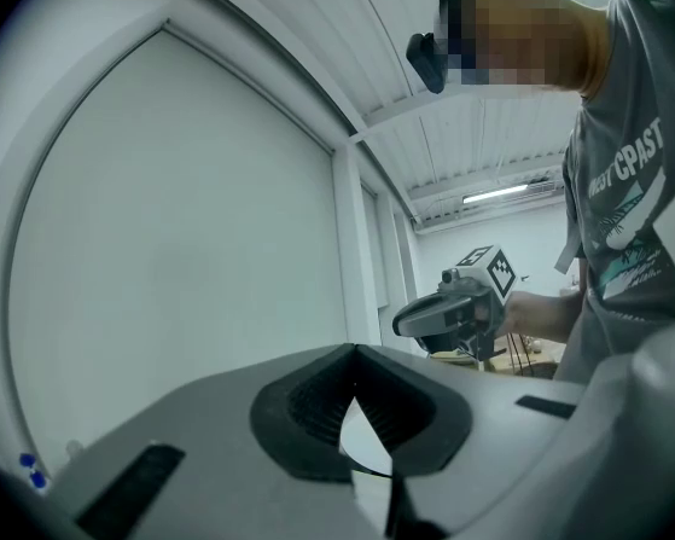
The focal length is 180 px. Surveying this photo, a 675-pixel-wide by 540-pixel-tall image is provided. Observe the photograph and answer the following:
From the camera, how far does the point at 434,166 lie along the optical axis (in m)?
2.091

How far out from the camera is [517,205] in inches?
101.73

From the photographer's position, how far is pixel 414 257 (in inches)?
120.27

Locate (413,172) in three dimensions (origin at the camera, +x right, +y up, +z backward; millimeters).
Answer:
(1058, 1388, -2236)

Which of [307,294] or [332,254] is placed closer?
[307,294]

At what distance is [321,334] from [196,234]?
769mm

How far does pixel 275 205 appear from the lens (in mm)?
870

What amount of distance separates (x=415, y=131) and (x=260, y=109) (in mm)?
1558

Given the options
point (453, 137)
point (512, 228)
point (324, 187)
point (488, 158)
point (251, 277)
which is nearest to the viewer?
point (251, 277)

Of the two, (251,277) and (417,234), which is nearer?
(251,277)

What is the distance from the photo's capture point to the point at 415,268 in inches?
116.77

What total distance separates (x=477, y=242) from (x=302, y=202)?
12.932 ft

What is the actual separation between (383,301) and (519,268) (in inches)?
133.80

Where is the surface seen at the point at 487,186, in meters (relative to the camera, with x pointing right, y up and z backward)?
(2.554, 1.432, -2.357)

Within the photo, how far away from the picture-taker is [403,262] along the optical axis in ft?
9.235

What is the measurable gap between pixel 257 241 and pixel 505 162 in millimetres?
3412

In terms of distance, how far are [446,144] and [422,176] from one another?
2.288 feet

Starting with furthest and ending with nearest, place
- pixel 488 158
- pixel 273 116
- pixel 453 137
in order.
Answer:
pixel 488 158 → pixel 453 137 → pixel 273 116

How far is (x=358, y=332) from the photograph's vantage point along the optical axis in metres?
1.192

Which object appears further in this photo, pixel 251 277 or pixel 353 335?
pixel 353 335

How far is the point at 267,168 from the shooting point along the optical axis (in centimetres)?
83.8

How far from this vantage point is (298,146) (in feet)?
3.565

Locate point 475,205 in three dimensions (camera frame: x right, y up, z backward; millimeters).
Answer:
(2935, 1369, -3144)
